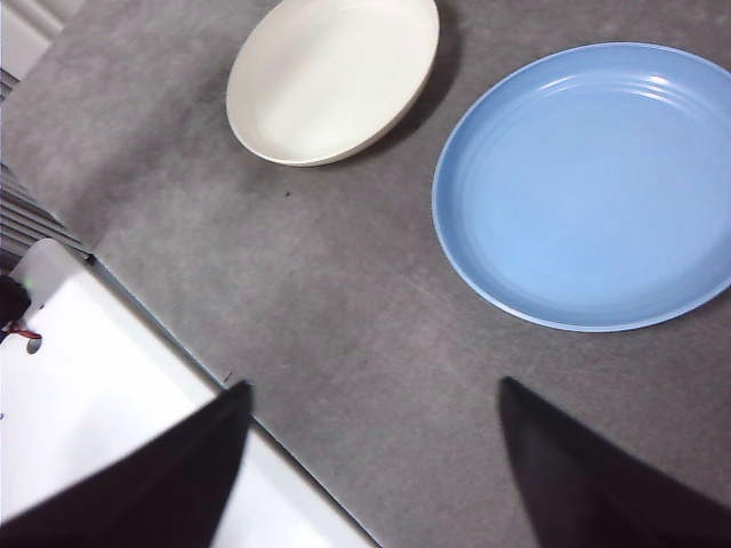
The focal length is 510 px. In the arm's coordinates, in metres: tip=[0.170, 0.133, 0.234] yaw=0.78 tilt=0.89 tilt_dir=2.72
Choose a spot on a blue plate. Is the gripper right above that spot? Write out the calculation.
Blue plate: at (583, 196)
Spot straight below the gripper: (522, 469)
Gap right in the picture ≈ 0.059 m
Gap up in the picture ≈ 0.166 m
Picture right, in the arm's axes = (cos(yaw), sin(yaw)) = (cos(0.78), sin(0.78)) = (0.711, 0.703)
Picture up, in the arm's axes = (-sin(yaw), cos(yaw)) = (-0.703, 0.711)
Move = gap right × picture right + gap up × picture up = 0.059 × (0.711, 0.703) + 0.166 × (-0.703, 0.711) = (-0.075, 0.160) m
New position = tip + move = (0.170, 0.133) + (-0.075, 0.160) = (0.095, 0.293) m
Distance to move = √((-0.075)² + 0.160²) = 0.177 m
Lined up (within 0.02 m)? 0.177 ≥ 0.02, so no
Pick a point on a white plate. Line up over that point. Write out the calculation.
White plate: at (328, 73)
Spot straight below the gripper: (522, 469)
Gap right in the picture ≈ -0.128 m
Gap up in the picture ≈ 0.333 m
Picture right, in the arm's axes = (cos(yaw), sin(yaw)) = (cos(0.78), sin(0.78)) = (0.711, 0.703)
Picture up, in the arm's axes = (-sin(yaw), cos(yaw)) = (-0.703, 0.711)
Move = gap right × picture right + gap up × picture up = -0.128 × (0.711, 0.703) + 0.333 × (-0.703, 0.711) = (-0.325, 0.147) m
New position = tip + move = (0.170, 0.133) + (-0.325, 0.147) = (-0.155, 0.280) m
Distance to move = √((-0.325)² + 0.147²) = 0.357 m
Lined up to begin with (within 0.02 m)? 0.357 ≥ 0.02, so no
